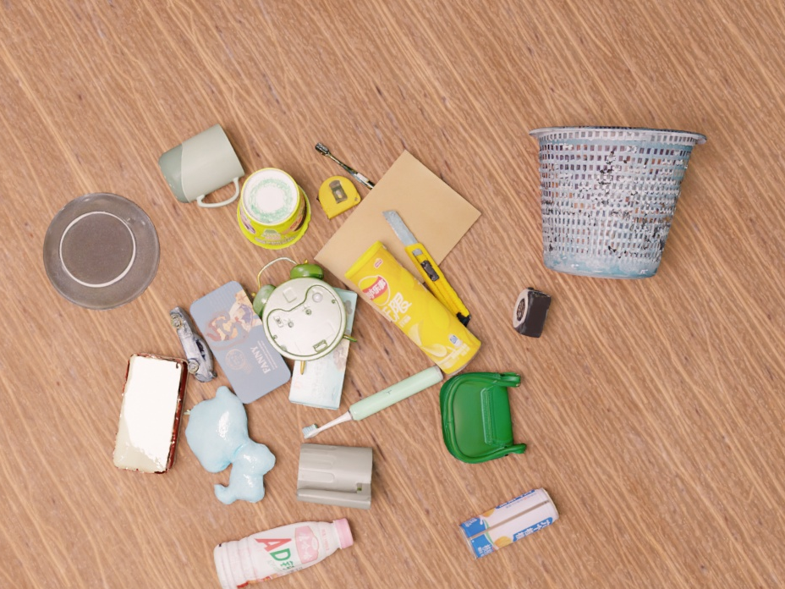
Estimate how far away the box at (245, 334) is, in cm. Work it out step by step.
Edge pixels: (211, 291), (269, 392)
True span parallel to the image plane: about 17.0 cm
Apparent span = sqrt((269 - 211)^2 + (392 - 291)^2) = 116 px
Focal length: about 780 px
Depth = focal length * true span / apparent span = 780 * 17.0 / 116 = 114.3 cm
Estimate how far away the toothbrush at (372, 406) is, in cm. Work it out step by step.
Edge pixels: (304, 437), (441, 371)
True span parallel to the image plane: about 22.3 cm
Apparent span = sqrt((441 - 304)^2 + (437 - 371)^2) = 152 px
Depth = focal length * true span / apparent span = 780 * 22.3 / 152 = 114.4 cm
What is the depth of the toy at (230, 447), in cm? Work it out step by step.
Edge pixels: (199, 402), (259, 501)
True span parallel to the image plane: about 16.8 cm
Apparent span = sqrt((259 - 199)^2 + (501 - 402)^2) = 116 px
Depth = focal length * true span / apparent span = 780 * 16.8 / 116 = 113.0 cm
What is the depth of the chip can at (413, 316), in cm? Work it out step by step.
Edge pixels: (358, 258), (467, 365)
True span parallel to the image plane: about 22.0 cm
Apparent span = sqrt((467 - 358)^2 + (365 - 258)^2) = 153 px
Depth = focal length * true span / apparent span = 780 * 22.0 / 153 = 112.2 cm
